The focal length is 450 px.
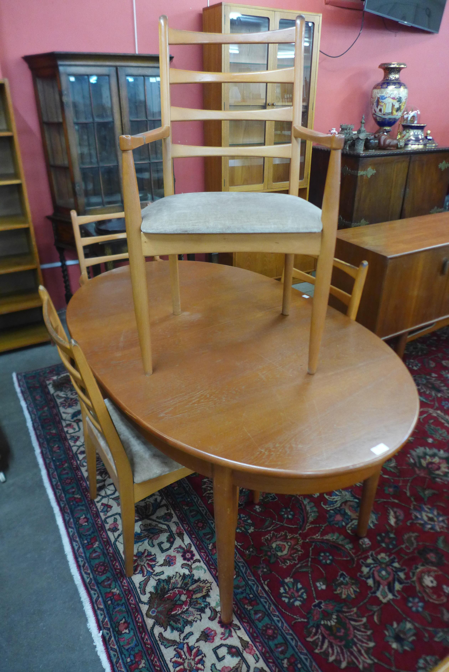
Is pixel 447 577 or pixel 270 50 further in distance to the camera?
pixel 270 50

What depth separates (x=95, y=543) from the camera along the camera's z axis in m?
1.40

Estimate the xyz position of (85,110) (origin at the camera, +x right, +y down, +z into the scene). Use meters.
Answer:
(-0.74, -1.20, 2.38)

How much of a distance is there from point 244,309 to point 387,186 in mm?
2635

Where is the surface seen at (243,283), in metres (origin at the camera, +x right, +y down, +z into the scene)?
(0.07, -0.20, 1.66)

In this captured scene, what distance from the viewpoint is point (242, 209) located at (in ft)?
3.57

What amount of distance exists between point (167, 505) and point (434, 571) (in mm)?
847

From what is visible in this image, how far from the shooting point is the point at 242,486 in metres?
0.91

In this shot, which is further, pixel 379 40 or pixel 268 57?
pixel 379 40

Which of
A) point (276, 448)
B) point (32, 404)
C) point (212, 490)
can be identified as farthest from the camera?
point (32, 404)

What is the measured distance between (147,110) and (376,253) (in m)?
1.55

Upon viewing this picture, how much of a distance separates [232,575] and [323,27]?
3.84 metres

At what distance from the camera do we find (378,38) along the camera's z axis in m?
3.75

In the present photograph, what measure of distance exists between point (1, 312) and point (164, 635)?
6.21ft

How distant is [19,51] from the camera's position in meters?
2.43

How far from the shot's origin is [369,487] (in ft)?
4.29

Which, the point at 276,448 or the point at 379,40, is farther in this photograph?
the point at 379,40

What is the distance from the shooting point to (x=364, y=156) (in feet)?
10.7

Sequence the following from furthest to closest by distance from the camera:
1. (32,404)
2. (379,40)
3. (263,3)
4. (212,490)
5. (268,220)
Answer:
(379,40)
(263,3)
(32,404)
(212,490)
(268,220)

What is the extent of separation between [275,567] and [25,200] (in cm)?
213

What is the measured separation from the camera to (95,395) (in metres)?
1.00

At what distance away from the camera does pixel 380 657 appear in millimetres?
1087

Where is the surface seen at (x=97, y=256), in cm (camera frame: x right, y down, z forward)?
(-62, -38, 216)
